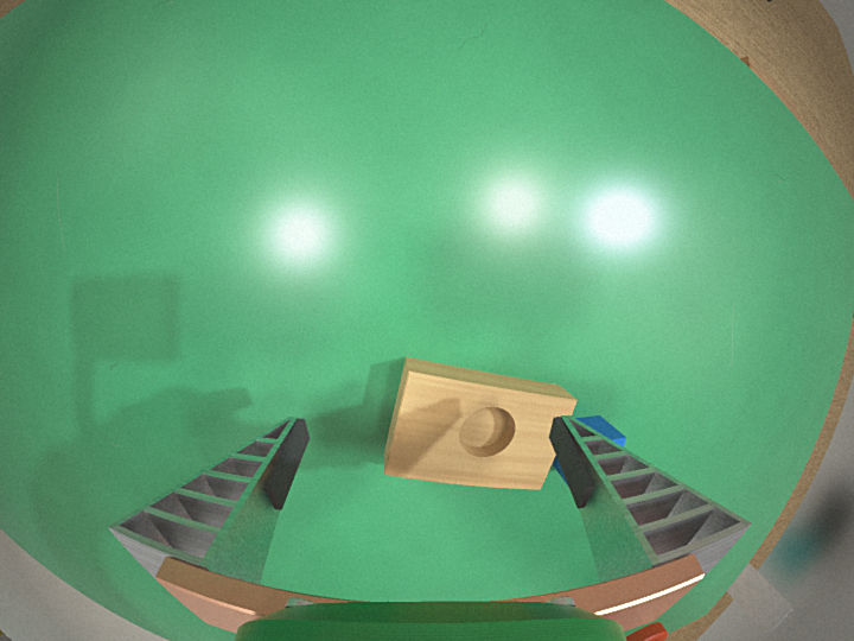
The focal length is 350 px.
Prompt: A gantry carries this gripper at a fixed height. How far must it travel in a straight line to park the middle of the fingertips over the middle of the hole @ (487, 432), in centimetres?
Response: 3.2 cm

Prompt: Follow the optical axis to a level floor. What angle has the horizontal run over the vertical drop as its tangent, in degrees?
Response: 12°

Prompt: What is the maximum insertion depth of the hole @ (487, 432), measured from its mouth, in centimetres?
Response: 0.8 cm

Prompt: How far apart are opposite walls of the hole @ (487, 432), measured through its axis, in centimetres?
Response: 2.3 cm

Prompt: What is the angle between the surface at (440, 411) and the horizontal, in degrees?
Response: 0°

